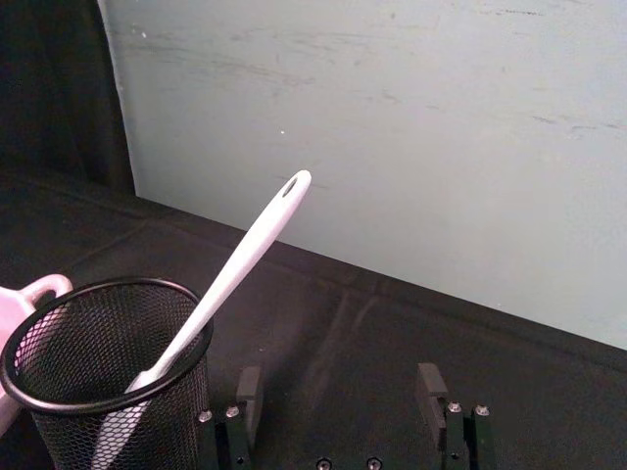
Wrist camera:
Kindly provide the distance between the spot at pixel (262, 149) and the spot at pixel (352, 258). (Unit: centimeters)
28.9 centimetres

Depth check: which is nearer the camera, the spot at pixel (317, 450) or the spot at pixel (48, 378)?
the spot at pixel (48, 378)

Identify the one closer to the camera: the spot at pixel (352, 258) or the spot at pixel (269, 43).
the spot at pixel (269, 43)

What distance separates the spot at pixel (283, 231) from the camera, in centimeters?
83.9 centimetres

